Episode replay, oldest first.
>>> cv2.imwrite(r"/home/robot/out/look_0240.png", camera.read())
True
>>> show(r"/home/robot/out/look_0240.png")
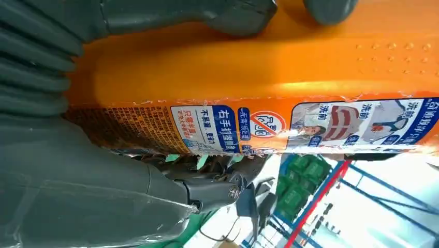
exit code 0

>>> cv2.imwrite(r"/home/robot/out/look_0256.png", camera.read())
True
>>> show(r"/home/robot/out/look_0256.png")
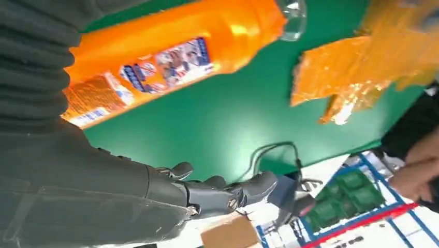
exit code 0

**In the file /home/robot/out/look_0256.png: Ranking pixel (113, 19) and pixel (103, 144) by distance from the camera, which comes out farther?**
pixel (103, 144)

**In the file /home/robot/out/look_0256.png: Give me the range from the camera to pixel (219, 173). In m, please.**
0.567 meters

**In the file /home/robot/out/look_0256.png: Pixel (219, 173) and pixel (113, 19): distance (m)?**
0.424 meters

